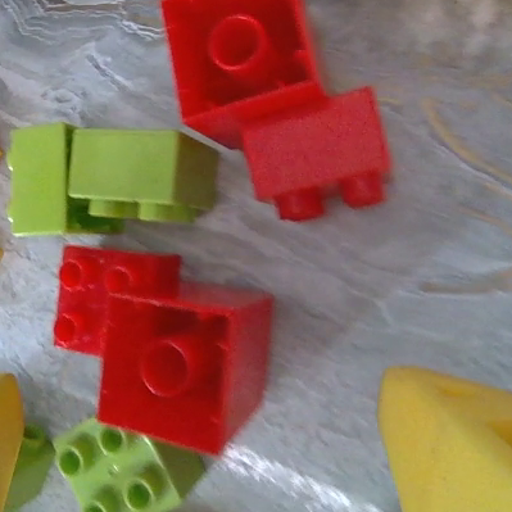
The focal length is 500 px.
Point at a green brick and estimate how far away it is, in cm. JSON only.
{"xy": [117, 470], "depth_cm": 14.0}
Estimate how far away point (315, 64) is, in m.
0.10
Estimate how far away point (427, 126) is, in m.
0.14
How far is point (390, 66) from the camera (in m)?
0.14
